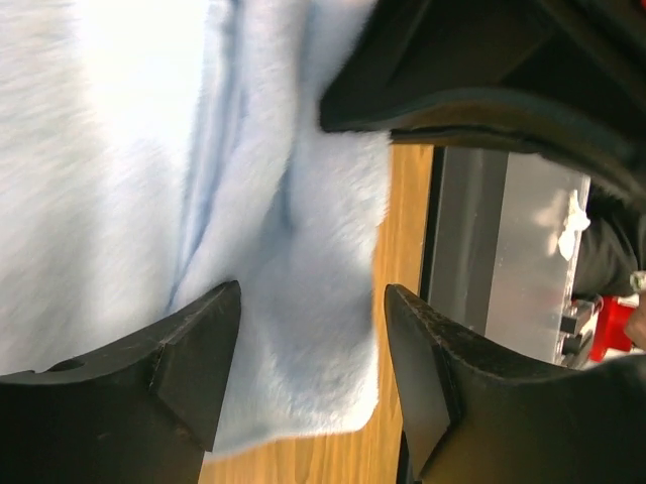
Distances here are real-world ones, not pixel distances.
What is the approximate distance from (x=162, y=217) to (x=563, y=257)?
64.8cm

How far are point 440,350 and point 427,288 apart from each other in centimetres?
22.3

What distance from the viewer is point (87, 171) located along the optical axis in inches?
4.52

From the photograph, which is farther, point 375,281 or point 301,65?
point 375,281

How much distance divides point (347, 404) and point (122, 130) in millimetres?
129

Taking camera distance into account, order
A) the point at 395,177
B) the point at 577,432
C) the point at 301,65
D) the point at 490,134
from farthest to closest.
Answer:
the point at 395,177
the point at 301,65
the point at 490,134
the point at 577,432

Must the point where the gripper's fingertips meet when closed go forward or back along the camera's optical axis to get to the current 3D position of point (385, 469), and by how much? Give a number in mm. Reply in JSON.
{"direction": "forward", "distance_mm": 143}

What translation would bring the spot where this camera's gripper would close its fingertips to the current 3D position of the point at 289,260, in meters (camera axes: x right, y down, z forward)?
(-0.008, -0.011, 0.004)

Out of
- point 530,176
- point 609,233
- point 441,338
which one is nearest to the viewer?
point 441,338

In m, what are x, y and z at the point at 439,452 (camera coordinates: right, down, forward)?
(0.023, 0.041, 0.078)

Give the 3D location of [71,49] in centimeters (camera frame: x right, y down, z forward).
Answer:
(-7.0, -5.4, 10.7)

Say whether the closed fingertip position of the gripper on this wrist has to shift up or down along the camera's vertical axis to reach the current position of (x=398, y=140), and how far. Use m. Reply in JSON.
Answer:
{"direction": "up", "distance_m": 0.054}

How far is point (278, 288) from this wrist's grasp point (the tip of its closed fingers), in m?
0.01

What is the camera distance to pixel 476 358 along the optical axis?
7.8cm

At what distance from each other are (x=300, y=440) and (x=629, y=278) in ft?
2.90

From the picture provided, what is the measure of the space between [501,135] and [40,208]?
12.9cm

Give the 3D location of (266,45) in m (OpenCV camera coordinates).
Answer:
(-0.020, -0.070, 0.136)

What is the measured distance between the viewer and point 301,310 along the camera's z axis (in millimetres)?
156

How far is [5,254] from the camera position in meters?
0.10

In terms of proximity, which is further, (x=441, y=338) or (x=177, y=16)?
(x=177, y=16)

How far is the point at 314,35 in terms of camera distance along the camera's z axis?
0.14m

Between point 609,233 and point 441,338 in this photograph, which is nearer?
point 441,338

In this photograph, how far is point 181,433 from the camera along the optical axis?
0.09m

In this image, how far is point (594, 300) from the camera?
0.79 metres

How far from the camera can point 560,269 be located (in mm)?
613

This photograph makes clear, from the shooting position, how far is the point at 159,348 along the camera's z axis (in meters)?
0.09

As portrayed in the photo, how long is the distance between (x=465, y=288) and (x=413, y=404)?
26.8cm
